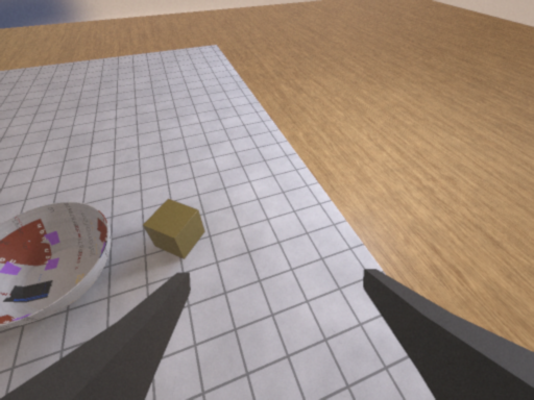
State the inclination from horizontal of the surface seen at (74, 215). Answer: Around 63°.
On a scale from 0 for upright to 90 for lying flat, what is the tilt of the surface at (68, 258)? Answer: Around 90°.
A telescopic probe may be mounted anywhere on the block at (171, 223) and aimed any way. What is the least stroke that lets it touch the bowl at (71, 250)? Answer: Around 1.4 inches.
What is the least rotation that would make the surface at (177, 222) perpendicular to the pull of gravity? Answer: Around 0°.
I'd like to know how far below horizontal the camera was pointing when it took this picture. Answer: Around 47°.
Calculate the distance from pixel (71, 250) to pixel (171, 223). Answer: Around 5.8 inches.
